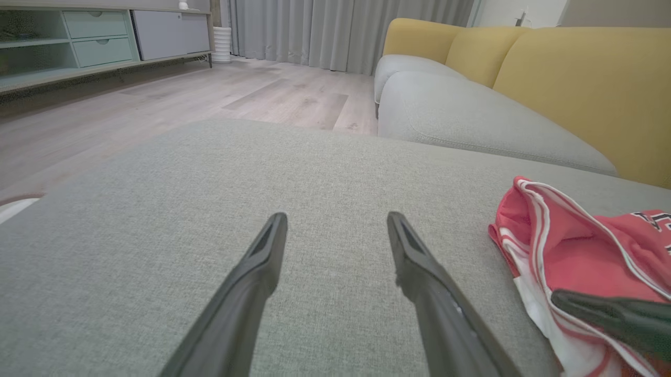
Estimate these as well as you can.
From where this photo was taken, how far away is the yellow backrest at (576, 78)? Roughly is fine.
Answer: Roughly 86 cm
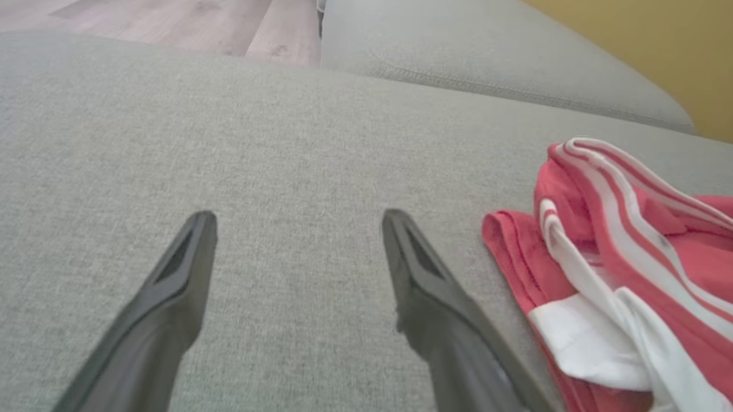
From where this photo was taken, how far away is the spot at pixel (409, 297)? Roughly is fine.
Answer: Roughly 9 cm
